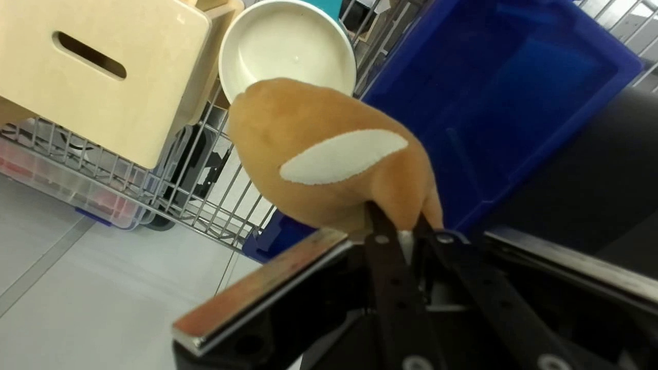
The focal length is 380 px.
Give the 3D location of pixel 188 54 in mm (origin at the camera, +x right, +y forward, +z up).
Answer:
(-107, 290, 100)

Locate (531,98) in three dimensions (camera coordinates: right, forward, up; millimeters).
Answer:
(175, 325, 74)

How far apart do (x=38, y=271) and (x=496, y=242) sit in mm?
1183

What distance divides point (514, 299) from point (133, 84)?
0.315 m

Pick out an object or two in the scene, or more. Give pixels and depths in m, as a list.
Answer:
- container (514, 118): 0.336 m
- toy (308, 115): 0.150 m

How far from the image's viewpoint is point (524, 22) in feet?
1.061

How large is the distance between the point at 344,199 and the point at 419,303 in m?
0.069

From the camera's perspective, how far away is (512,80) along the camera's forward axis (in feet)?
1.173

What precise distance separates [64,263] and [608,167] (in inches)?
47.13

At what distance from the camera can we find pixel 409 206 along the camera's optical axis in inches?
5.63

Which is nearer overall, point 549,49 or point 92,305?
point 549,49

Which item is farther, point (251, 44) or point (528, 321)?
point (251, 44)

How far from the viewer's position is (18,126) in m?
0.473

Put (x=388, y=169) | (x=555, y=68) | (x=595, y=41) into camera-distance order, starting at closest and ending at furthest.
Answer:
(x=388, y=169) < (x=595, y=41) < (x=555, y=68)

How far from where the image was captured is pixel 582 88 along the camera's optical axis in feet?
0.921

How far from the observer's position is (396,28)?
686 mm

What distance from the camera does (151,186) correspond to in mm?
544

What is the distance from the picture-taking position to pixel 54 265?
0.998 m
